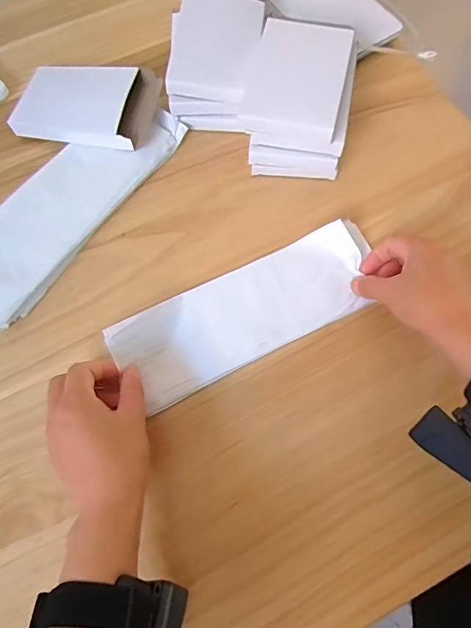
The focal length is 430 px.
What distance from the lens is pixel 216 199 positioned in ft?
1.431

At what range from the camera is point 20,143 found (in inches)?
18.53

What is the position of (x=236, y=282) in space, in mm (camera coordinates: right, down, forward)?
(1, -29, 398)

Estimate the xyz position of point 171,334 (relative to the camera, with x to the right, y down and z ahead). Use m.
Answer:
(-0.057, 0.019, 0.382)

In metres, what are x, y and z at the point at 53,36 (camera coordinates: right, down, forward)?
(-0.225, -0.342, 0.528)

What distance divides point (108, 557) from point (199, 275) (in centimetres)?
24.8

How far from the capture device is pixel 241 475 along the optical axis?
1.161 ft

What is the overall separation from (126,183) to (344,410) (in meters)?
0.304

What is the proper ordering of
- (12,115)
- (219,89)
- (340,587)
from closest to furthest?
(340,587) → (219,89) → (12,115)

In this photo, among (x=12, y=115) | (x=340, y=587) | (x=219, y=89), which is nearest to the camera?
(x=340, y=587)

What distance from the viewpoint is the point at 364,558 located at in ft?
1.086

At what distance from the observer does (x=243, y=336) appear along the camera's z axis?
38.7 cm

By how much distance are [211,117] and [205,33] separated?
82mm

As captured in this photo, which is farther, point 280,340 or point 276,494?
point 280,340

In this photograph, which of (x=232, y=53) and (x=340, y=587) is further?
(x=232, y=53)

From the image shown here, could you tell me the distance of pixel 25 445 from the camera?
35.7 centimetres

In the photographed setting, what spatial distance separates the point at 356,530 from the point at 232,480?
4.11 inches

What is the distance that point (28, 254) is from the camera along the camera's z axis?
409 millimetres

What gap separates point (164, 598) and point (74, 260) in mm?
296

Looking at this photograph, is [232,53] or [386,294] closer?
[386,294]

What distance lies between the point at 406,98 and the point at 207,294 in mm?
309

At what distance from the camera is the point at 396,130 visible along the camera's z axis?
0.452 meters

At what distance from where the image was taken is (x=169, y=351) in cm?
37.6
